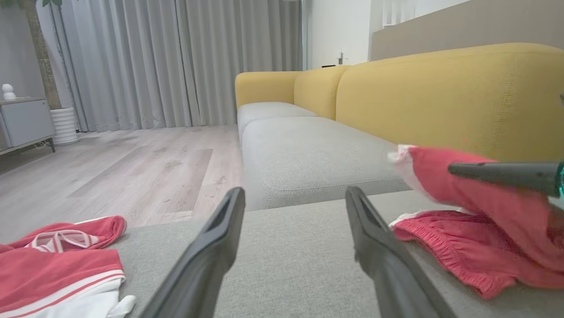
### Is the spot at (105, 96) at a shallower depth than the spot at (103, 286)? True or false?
false

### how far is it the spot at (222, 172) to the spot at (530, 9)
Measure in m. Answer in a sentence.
As the crow flies, the spot at (222, 172) to the spot at (530, 9) is 1.67 metres.

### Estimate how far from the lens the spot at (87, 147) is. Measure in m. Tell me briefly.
The spot at (87, 147) sits 2.56 metres from the camera.

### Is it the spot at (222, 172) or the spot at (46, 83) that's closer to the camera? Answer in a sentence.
The spot at (222, 172) and the spot at (46, 83) differ in depth, and the closer of them is the spot at (222, 172).

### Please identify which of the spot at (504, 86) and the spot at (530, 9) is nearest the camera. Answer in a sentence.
Looking at the spot at (504, 86) and the spot at (530, 9), the camera sits closer to the spot at (504, 86).

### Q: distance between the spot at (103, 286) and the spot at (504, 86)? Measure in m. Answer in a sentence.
The straight-line distance between the spot at (103, 286) and the spot at (504, 86) is 0.89 metres.

